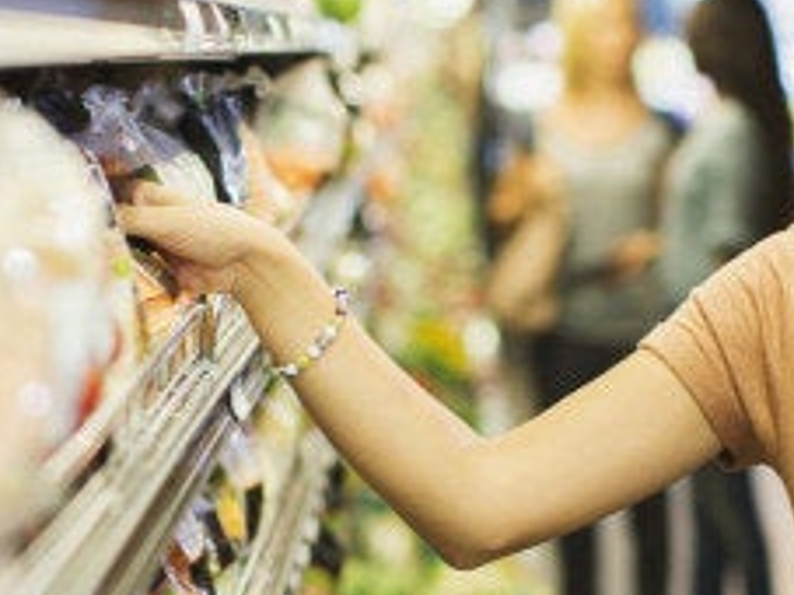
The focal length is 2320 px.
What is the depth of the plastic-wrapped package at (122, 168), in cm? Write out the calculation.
Edge pixels: (97, 87), (180, 323)
Real size ~ 23.9 cm
Size in the image = sqrt((180 - 97)**2 + (323 - 87)**2) = 250 px
Distance = focal length * real size / size in the image = 2320 * 23.9 / 250 = 221.8 cm
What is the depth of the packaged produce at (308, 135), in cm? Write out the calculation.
Edge pixels: (304, 62), (303, 193)
Real size ~ 19.8 cm
Size in the image = sqrt((304 - 303)**2 + (193 - 62)**2) = 131 px
Distance = focal length * real size / size in the image = 2320 * 19.8 / 131 = 350.7 cm
